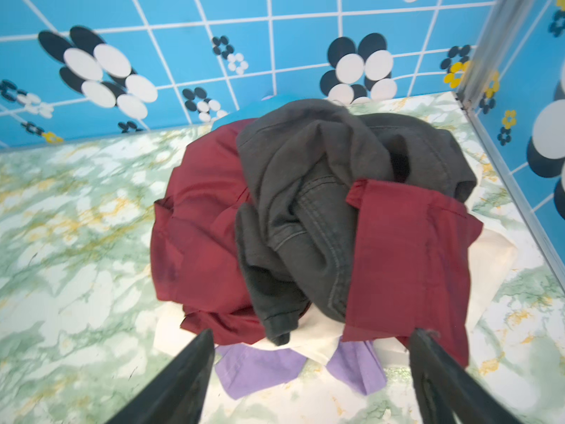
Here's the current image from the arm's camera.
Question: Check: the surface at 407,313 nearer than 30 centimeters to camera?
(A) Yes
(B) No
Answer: A

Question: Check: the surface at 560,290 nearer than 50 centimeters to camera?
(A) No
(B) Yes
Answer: B

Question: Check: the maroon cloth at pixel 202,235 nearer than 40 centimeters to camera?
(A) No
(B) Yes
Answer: B

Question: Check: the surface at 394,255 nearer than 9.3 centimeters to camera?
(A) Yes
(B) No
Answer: B

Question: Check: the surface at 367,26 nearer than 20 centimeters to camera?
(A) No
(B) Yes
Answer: A

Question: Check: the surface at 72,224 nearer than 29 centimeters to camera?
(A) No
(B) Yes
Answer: A

